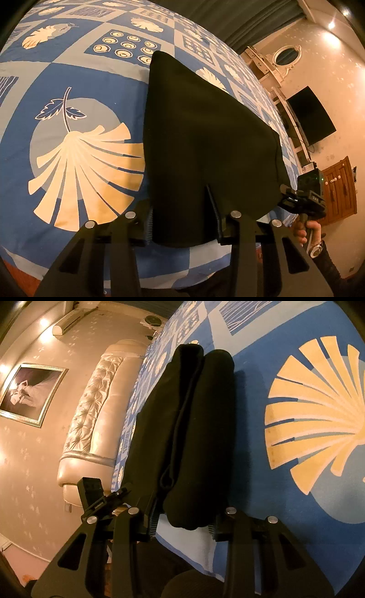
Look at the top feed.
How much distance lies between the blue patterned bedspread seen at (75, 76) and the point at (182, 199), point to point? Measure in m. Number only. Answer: 0.198
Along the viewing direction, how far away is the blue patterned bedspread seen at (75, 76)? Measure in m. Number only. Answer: 0.122
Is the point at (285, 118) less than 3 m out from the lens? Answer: Yes
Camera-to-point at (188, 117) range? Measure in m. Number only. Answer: 0.144
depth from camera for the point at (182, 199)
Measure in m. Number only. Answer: 0.105
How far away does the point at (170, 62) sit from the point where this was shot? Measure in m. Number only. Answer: 0.171
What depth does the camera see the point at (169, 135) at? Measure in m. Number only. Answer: 0.125
